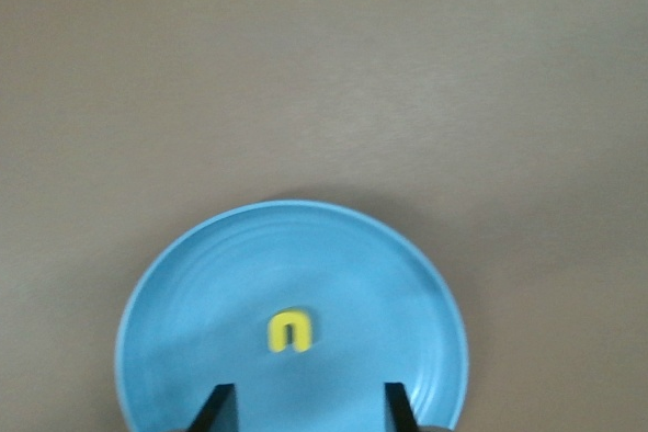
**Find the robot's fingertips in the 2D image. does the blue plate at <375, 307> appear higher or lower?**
The blue plate at <375, 307> is higher in the 2D image.

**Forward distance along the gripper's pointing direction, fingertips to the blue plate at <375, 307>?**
It's 93mm.

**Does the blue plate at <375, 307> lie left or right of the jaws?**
Right for the blue plate at <375, 307>.

